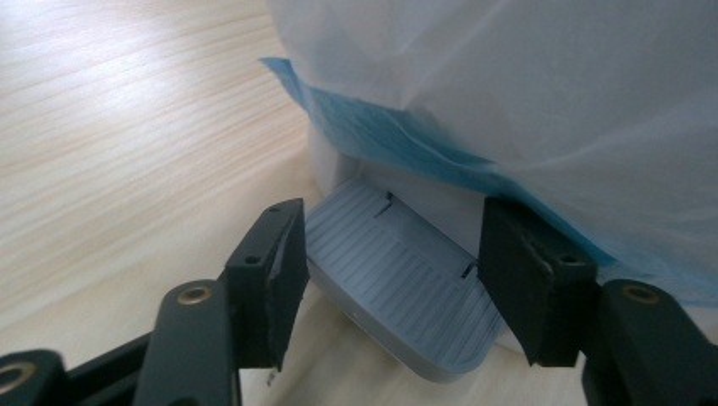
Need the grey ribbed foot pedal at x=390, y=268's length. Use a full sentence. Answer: Judging from the image, the grey ribbed foot pedal at x=390, y=268 is about 6.5 cm long.
